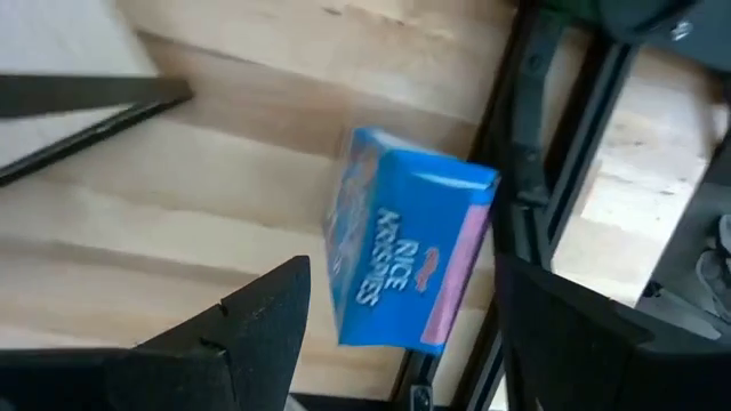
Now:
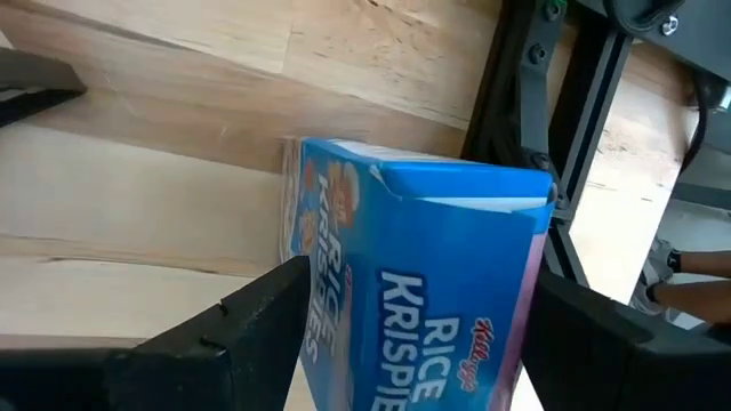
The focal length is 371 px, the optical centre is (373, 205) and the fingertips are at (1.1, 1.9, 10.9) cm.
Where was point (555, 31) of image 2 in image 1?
[553, 42]
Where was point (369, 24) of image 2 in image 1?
[396, 41]
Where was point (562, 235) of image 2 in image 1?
[536, 217]
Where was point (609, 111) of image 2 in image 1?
[614, 111]
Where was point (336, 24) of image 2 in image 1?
[370, 42]
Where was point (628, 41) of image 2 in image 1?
[635, 47]
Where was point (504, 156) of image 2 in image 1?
[500, 149]
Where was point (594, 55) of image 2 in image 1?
[600, 60]
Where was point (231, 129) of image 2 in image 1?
[300, 124]
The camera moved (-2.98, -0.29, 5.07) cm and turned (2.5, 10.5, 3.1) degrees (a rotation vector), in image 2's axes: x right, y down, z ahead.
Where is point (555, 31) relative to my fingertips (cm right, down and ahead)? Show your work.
Same point in image 1: (553, 42)
Lens distortion: small
With the camera's turn undone = (553, 42) rotated by (-2.5, -10.5, -3.1) degrees = (465, 64)
Shift in x = 465 - 555 = -90 px
Pixels from centre = 465 - 373 = 92 px
Depth = (focal length · move right - pixels from centre · move ahead) / shift = (371 · (-2.98) - 92 · 5.07) / (-90) = (-1105.58 - 466.44) / (-90) = -1572.02 / (-90) = 17.5 cm
Right of the camera ≈ 8.7 cm
Down from the camera ≈ -8.4 cm
Offset = (right, down, depth) - fingertips = (8.7, -8.4, 17.5) - (1.1, 1.9, 10.9) = (7.6, -10.3, 6.6) cm
Is that point where the fingertips would close? no
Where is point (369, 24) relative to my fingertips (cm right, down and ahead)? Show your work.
Same point in image 1: (396, 41)
Lens distortion: small
With the camera's turn undone = (396, 41) rotated by (-2.5, -10.5, -3.1) degrees = (320, 60)
Shift in x = 320 - 369 = -49 px
Pixels from centre = 320 - 373 = -53 px
Depth = (focal length · move right - pixels from centre · move ahead) / shift = (371 · (-2.98) - (-53) · 5.07) / (-49) = (-1105.58 - (-268.71)) / (-49) = -836.87 / (-49) = 17.1 cm
Right of the camera = (x - centre x) · depth / focal length = (369 - 373) · 17.1 / 371 = -0.2 cm
Down from the camera = (y - centre y) · depth / focal length = (24 - 205) · 17.1 / 371 = -8.3 cm
Offset = (right, down, depth) - fingertips = (-0.2, -8.3, 17.1) - (1.1, 1.9, 10.9) = (-1.3, -10.2, 6.2) cm
Is that point where the fingertips would close? no
